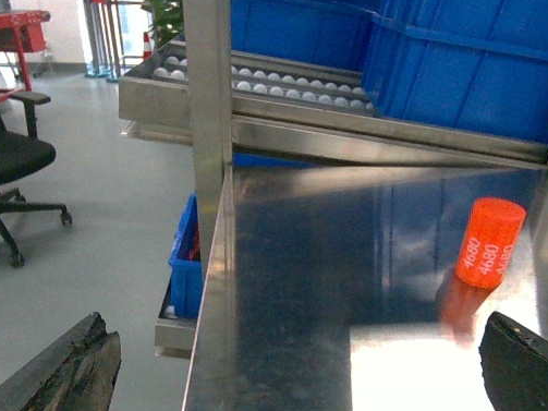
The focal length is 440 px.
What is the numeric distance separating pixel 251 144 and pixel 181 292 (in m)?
0.433

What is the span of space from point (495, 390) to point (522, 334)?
1.6 centimetres

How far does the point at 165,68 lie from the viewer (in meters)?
1.044

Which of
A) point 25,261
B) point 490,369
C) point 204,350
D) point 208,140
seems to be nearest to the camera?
point 490,369

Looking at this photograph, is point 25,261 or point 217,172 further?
point 25,261

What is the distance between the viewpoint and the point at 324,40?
1.196 meters

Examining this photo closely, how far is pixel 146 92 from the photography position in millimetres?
722

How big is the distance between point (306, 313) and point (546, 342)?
13.11 inches

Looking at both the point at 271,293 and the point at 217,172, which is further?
the point at 217,172

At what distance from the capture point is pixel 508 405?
89 mm

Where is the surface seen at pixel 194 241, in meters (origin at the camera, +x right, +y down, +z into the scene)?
(-0.202, 0.091, 1.094)

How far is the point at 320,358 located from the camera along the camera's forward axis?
1.179 ft

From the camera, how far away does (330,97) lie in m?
1.029

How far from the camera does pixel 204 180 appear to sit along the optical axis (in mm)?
746

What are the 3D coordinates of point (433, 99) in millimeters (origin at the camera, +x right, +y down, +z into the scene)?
(286, -191, 805)

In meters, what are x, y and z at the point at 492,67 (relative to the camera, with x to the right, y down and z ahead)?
(0.378, -0.239, 0.774)

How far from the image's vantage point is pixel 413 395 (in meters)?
0.327

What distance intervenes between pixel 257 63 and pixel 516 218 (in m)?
0.863

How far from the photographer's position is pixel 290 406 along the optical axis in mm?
315

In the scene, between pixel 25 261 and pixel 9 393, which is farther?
pixel 25 261

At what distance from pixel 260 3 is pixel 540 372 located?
119.5cm

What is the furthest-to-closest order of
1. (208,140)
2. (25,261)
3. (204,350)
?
(25,261) → (208,140) → (204,350)

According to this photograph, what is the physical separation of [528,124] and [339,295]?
1.981ft
